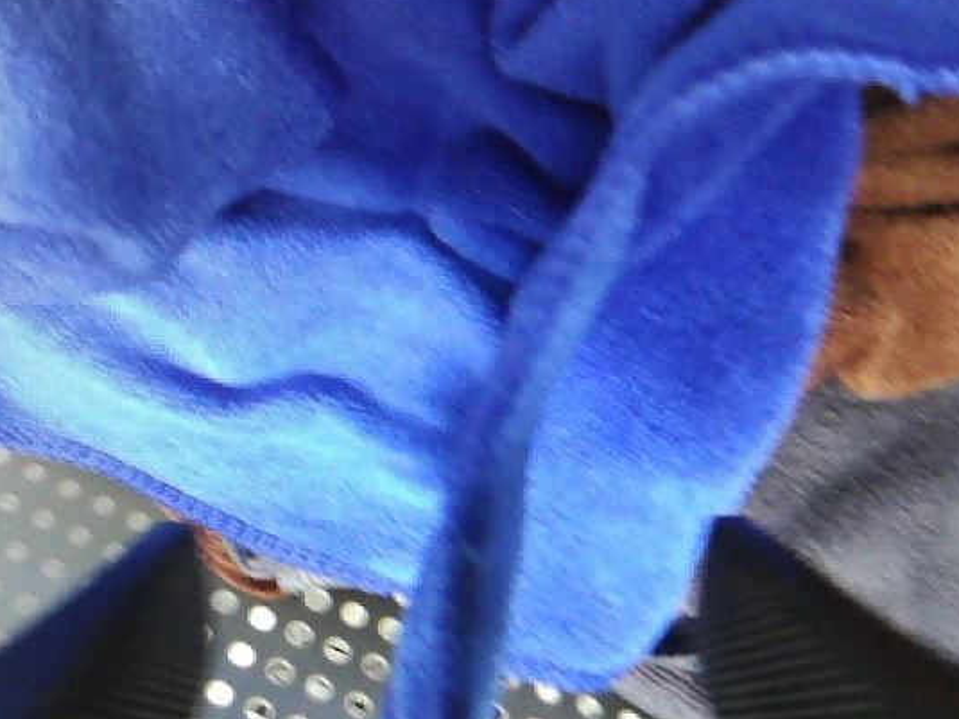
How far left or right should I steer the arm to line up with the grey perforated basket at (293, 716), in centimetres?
Probably 4 cm to the left.
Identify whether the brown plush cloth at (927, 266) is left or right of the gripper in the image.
It's right for the brown plush cloth at (927, 266).
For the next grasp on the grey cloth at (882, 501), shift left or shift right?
Easy: right.
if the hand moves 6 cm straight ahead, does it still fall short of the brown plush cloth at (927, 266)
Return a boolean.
false
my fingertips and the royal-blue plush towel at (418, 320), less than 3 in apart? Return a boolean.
true
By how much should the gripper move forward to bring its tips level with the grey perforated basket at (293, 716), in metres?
Roughly 0.06 m.
